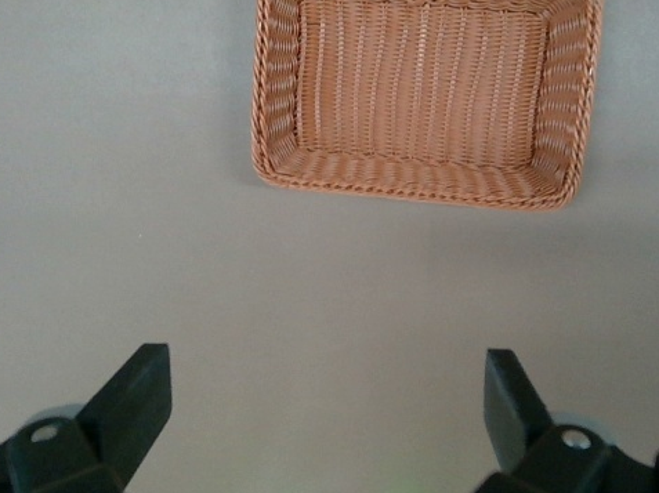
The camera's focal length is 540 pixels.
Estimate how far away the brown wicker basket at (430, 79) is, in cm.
54.6
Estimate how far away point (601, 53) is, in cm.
59.6
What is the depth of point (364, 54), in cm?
59.6
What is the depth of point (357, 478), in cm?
67.9
